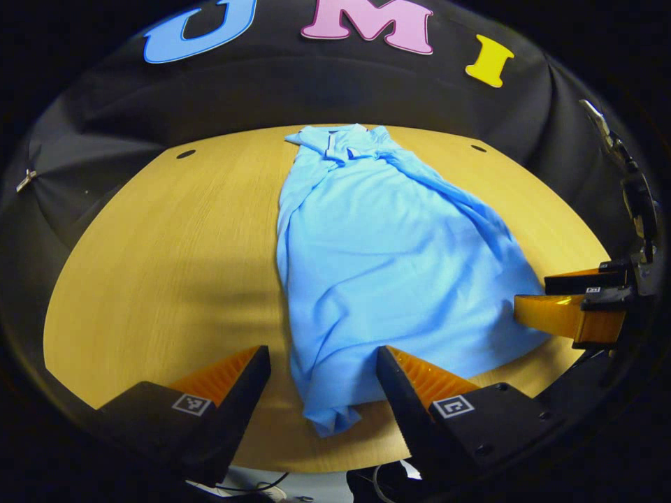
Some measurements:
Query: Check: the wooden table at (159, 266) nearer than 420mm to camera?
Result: yep
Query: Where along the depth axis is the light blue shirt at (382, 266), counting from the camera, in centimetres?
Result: 19.3cm
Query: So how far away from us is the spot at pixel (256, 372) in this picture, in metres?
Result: 0.108m
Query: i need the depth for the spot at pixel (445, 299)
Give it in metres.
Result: 0.169m
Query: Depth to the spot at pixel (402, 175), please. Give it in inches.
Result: 12.2in
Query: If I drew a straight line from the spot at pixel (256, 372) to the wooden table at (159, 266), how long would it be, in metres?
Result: 0.176m
